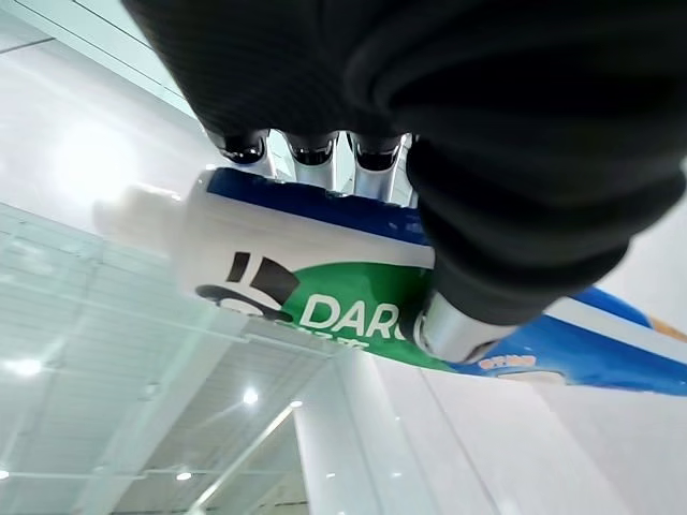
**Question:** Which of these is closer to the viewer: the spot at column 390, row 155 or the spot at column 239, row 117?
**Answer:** The spot at column 239, row 117.

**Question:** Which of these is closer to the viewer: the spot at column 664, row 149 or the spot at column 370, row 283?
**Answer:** The spot at column 664, row 149.

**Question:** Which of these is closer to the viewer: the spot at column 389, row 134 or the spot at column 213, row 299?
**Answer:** The spot at column 389, row 134.

